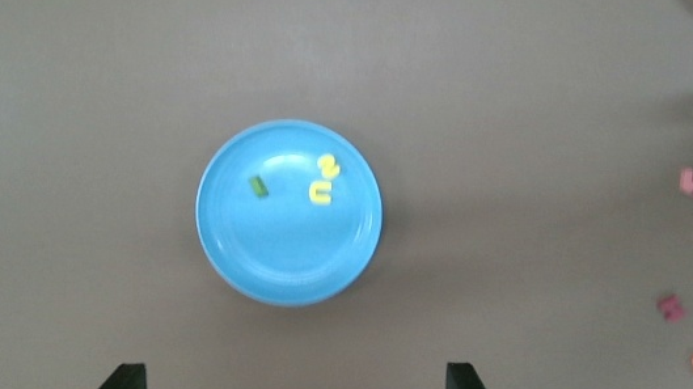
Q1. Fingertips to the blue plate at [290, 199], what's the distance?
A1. The fingertips are 392 millimeters from the blue plate.

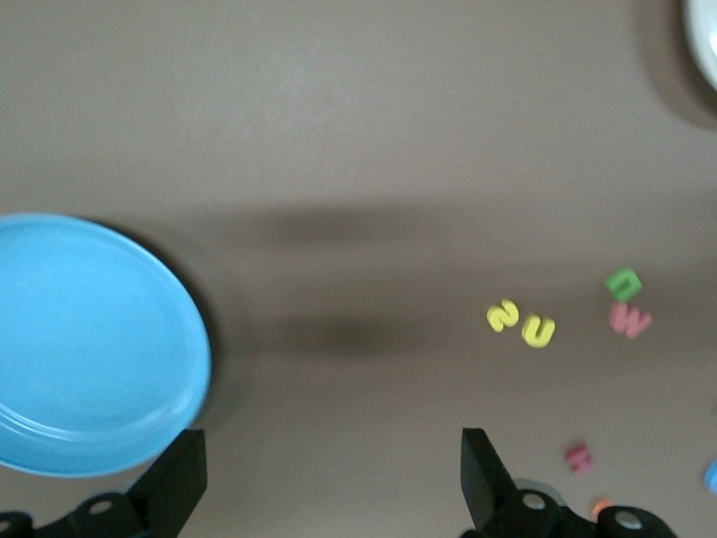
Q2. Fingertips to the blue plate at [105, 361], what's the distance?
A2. The fingertips are 240 millimeters from the blue plate.

